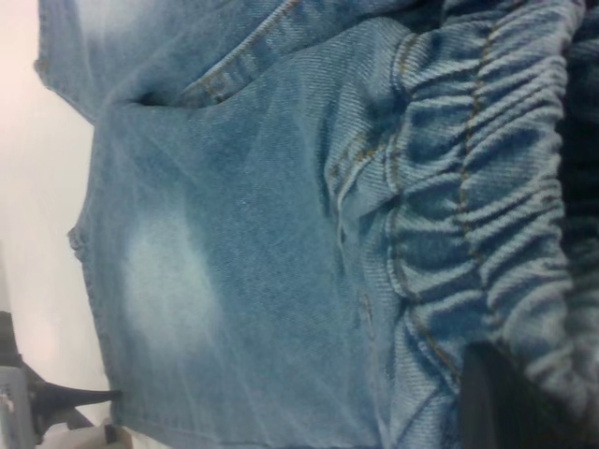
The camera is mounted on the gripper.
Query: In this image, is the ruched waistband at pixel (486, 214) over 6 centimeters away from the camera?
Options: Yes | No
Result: Yes
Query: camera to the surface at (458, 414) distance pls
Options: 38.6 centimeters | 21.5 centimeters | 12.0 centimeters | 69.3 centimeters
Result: 12.0 centimeters
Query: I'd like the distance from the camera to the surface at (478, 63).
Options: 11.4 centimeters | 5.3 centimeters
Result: 11.4 centimeters
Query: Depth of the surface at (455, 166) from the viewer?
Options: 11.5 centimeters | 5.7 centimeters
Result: 11.5 centimeters
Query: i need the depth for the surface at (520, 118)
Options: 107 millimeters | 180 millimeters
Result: 107 millimeters
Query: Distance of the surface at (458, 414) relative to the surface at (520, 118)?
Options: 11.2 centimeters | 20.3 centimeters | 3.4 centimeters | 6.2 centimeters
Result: 6.2 centimeters
